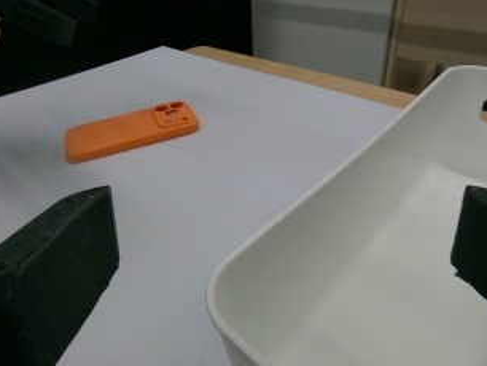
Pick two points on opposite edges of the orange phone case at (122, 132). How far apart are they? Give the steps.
Physical size ≈ 14.4 cm
Endpoints: (65, 147), (193, 114)
Apparent size = √((193 − 65)² + (147 − 114)²) = 132 px
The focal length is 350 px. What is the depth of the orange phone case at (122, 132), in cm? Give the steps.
Distance from the camera = focal length × physical size / apparent size = 350 × 14.4 / 132 = 38.2 cm
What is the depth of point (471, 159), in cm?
29.1
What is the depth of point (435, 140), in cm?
28.8
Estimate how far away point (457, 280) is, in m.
0.218
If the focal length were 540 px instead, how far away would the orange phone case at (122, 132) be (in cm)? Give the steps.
Distance from the camera = focal length × physical size / apparent size = 540 × 14.4 / 132 = 58.9 cm
